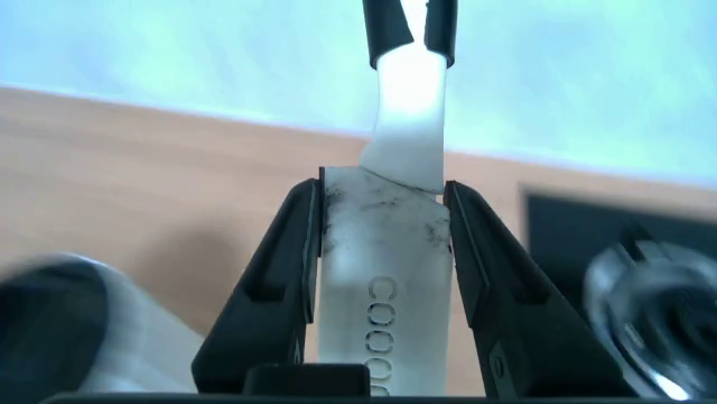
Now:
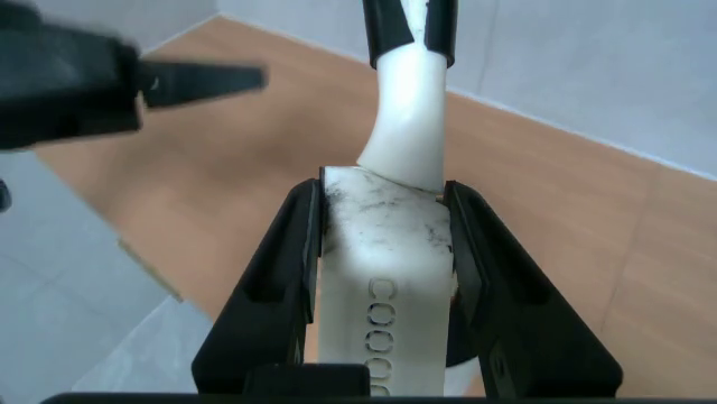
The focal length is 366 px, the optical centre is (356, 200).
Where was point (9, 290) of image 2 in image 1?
out of view
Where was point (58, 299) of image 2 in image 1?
out of view
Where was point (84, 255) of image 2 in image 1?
out of view
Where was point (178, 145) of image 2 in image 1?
out of view
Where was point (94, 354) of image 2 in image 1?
out of view
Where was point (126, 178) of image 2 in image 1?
out of view
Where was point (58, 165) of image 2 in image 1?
out of view
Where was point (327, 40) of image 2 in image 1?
[83, 93]
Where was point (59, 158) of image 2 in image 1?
out of view
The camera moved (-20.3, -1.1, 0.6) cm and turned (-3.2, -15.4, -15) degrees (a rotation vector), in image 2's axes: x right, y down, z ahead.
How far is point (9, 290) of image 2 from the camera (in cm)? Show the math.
In image 1: out of view, so can't triangulate
Depth by eye ≈ 90.0 cm
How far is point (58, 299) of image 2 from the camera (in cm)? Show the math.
In image 1: out of view, so can't triangulate
Depth by eye ≈ 100.3 cm
